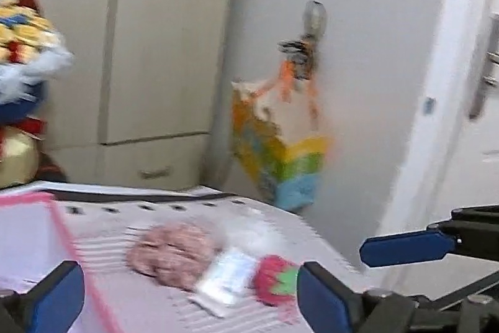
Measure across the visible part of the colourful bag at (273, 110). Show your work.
Actual span ≈ 21.6 cm
Opposite edges: (231, 113), (322, 107)
Span in pixels = √((322 − 231)² + (113 − 107)²) = 91 px
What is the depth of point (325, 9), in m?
0.963
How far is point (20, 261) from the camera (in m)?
0.443
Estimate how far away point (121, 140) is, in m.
1.246
